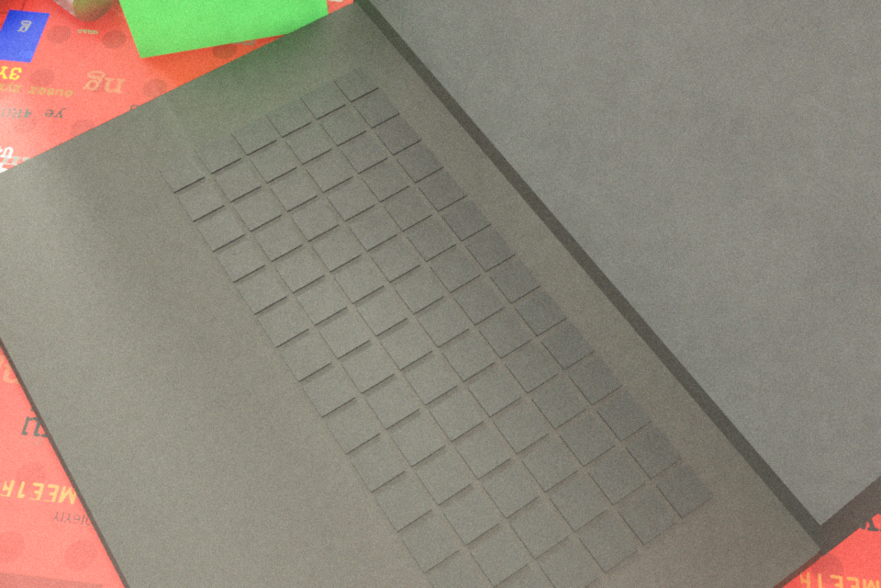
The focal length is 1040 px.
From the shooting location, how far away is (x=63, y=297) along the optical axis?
451 millimetres

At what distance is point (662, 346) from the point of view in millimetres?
433

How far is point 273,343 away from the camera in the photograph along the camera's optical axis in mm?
440

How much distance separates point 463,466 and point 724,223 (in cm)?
13.8

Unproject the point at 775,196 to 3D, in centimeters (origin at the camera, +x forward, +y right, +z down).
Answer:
(36.0, 11.6, -3.4)

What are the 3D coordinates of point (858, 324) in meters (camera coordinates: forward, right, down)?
(0.350, 0.141, 0.010)

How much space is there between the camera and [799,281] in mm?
364

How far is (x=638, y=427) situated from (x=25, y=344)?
0.259m

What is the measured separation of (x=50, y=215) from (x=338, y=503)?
7.57 inches

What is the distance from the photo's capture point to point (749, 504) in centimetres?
40.7

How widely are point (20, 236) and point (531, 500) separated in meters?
0.255

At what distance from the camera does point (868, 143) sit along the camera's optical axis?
0.325 m

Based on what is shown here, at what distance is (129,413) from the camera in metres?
0.425

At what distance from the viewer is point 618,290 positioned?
44.4 centimetres

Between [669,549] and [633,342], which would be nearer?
[669,549]

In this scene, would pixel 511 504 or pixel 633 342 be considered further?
pixel 633 342

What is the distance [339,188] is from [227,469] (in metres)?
0.140

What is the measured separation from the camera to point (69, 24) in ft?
1.783

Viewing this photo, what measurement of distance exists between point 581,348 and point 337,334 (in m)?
0.104

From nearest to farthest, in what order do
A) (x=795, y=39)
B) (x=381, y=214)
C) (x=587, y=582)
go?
(x=795, y=39) → (x=587, y=582) → (x=381, y=214)

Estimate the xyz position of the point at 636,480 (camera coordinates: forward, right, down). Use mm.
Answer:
(411, 77, 73)

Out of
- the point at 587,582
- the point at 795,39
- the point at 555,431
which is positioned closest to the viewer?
the point at 795,39
